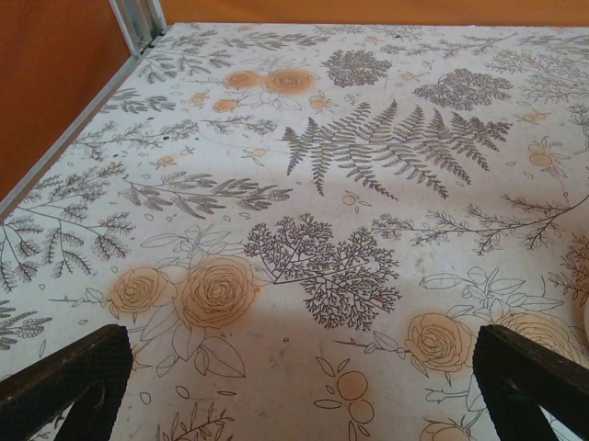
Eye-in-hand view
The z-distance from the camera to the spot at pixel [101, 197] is 0.228 m.
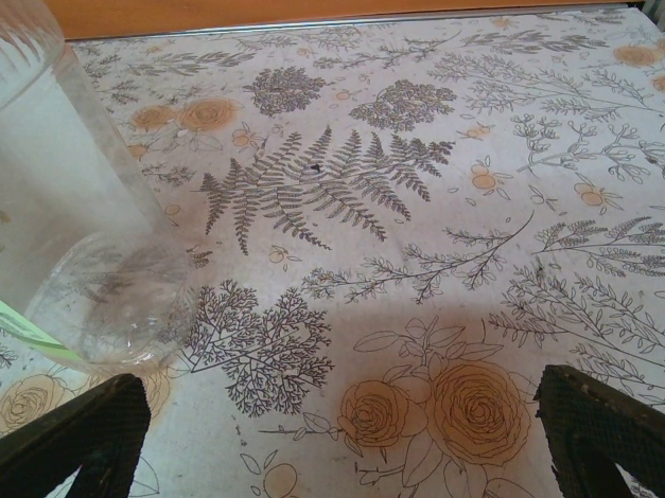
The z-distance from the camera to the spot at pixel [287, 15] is 0.401 m.
